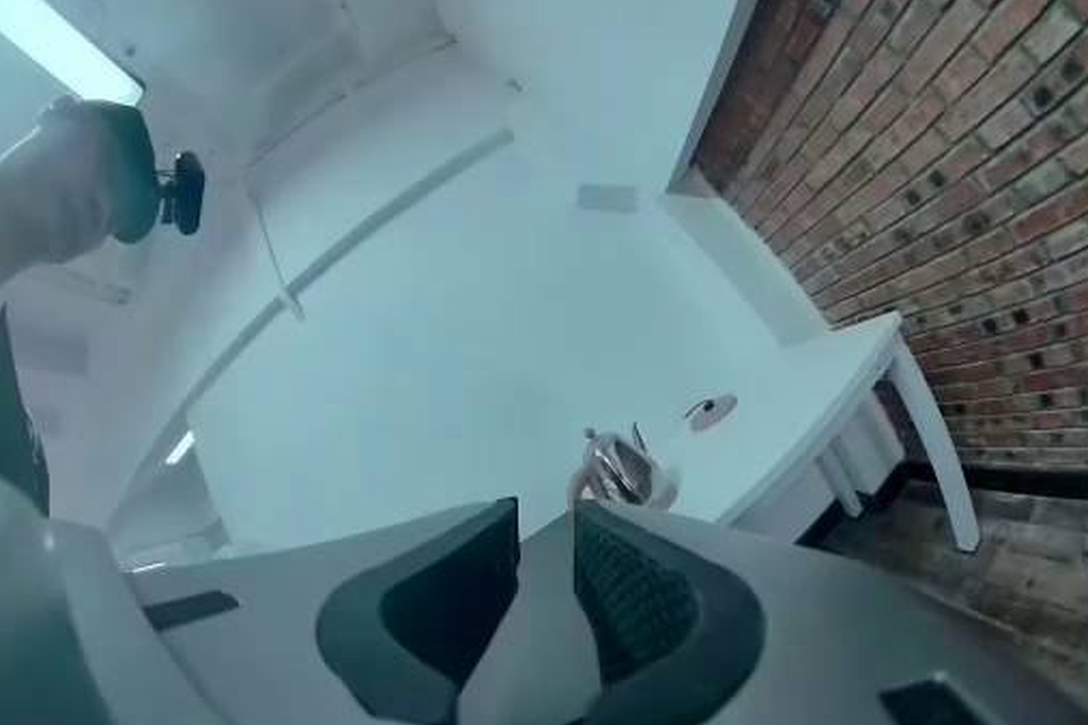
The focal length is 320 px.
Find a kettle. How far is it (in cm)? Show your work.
Location: (620, 467)
Opposite edges: (579, 469), (654, 461)
Size in pixels = sqrt((654 - 579)^2 + (469 - 461)^2) = 75 px
Actual size: about 15.6 cm
Distance = focal length * actual size / size in pixels = 320 * 15.6 / 75 = 66.6 cm
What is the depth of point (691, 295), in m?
1.102
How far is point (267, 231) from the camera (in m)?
1.343
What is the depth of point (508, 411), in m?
1.094
